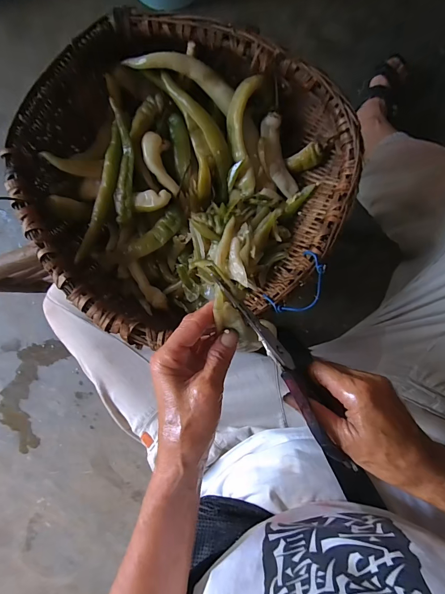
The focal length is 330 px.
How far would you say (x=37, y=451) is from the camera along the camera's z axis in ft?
2.772

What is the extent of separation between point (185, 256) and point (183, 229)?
1.34 inches

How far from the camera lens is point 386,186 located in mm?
614

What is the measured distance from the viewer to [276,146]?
0.421 meters

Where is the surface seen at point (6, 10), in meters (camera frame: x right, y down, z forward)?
(-0.518, -0.683, 0.799)

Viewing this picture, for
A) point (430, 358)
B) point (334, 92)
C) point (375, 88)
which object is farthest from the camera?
point (375, 88)

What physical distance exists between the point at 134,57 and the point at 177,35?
2.38 inches

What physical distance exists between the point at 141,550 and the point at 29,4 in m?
1.129

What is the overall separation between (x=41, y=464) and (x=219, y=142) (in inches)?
36.32

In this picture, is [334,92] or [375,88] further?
[375,88]

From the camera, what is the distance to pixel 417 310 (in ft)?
1.436

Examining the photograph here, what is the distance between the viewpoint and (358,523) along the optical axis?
271mm

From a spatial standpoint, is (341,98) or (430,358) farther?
(430,358)

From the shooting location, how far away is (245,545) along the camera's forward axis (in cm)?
26.1

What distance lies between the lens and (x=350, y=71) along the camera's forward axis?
0.762 metres

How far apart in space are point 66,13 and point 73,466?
3.793ft

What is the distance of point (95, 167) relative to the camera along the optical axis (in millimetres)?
409

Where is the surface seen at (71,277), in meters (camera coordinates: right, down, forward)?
(-0.166, -0.020, 0.352)

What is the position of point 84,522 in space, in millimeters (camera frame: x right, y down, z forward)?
(-374, 611, 830)

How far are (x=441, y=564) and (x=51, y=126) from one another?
0.560 meters

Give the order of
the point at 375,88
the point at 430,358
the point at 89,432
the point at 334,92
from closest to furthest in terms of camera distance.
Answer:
the point at 334,92 < the point at 430,358 < the point at 375,88 < the point at 89,432

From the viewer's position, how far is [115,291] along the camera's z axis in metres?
0.427

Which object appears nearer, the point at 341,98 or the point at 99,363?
the point at 341,98
